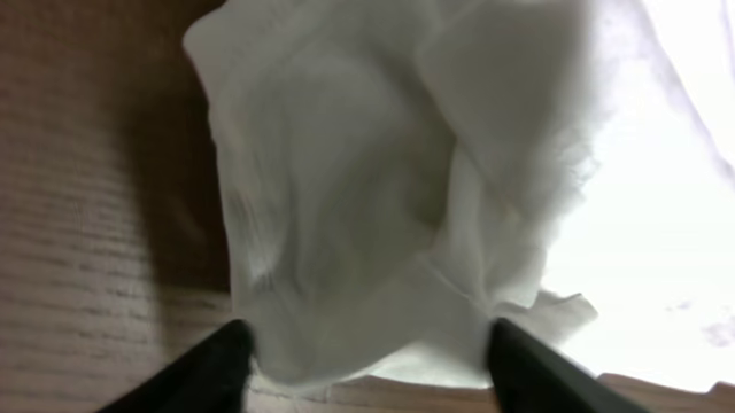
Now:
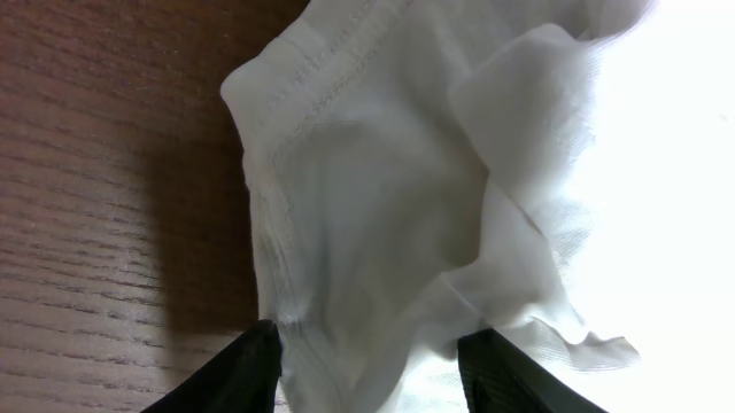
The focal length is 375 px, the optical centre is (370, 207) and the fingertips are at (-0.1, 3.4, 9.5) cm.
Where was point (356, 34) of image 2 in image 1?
out of view
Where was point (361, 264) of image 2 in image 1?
[329, 218]
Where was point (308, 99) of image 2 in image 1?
[272, 51]
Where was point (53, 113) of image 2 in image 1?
[10, 62]
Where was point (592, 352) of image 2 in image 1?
[551, 312]
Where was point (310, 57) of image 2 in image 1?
[273, 8]
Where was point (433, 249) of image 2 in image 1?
[399, 208]
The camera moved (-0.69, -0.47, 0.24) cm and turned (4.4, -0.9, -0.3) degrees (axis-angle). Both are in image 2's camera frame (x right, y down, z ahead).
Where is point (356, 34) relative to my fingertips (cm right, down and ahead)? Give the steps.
In image 1: out of view, so can't triangulate
Depth ≈ 8.3 cm
Right of the camera = (x - centre x) * depth / focal length = (356 - 370) * 8.3 / 375 = -0.3 cm
Down from the camera = (y - centre y) * depth / focal length = (34 - 207) * 8.3 / 375 = -3.8 cm
Offset = (right, down, depth) - fingertips = (-0.3, -3.8, 8.3) - (-0.1, 3.4, 9.5) = (-0.2, -7.2, -1.2) cm
Between the fingers? no
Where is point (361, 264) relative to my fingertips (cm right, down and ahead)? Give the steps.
In image 1: (329, 218)
Lens distortion: small
Corrected for the turn = (329, 218) rotated by (-4.4, 0.9, 0.3) degrees = (335, 247)
Shift in x = 335 - 361 = -26 px
Pixels from centre = 335 - 370 = -35 px
Depth = (focal length * move right - pixels from centre * move ahead) / shift = (375 * (-0.69) - (-35) * 0.24) / (-26) = (-258.75 - (-8.4)) / (-26) = -250.35 / (-26) = 9.6 cm
Right of the camera = (x - centre x) * depth / focal length = (361 - 370) * 9.6 / 375 = -0.2 cm
Down from the camera = (y - centre y) * depth / focal length = (264 - 207) * 9.6 / 375 = 1.5 cm
Offset = (right, down, depth) - fingertips = (-0.2, 1.5, 9.6) - (-0.1, 3.4, 9.5) = (-0.1, -1.9, 0.1) cm
Between the fingers? maybe
